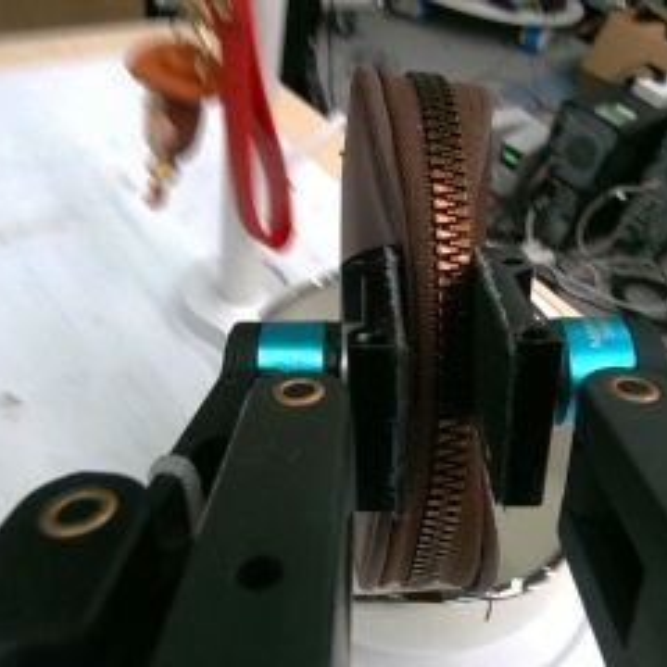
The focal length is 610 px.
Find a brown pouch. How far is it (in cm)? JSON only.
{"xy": [418, 118], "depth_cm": 11.0}
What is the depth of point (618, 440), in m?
0.066
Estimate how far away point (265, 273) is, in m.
0.332
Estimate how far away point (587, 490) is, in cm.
7.9
